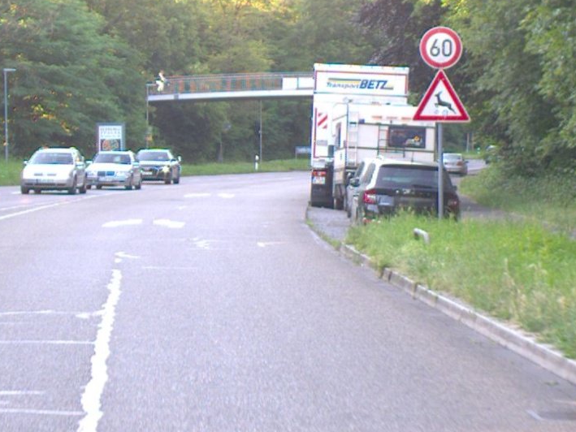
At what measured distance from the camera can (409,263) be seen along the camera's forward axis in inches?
1270

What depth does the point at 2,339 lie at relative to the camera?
2187 cm

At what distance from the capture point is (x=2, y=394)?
56.7 feet

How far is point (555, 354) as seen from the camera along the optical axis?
19.8 m

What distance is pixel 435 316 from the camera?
25.5 meters
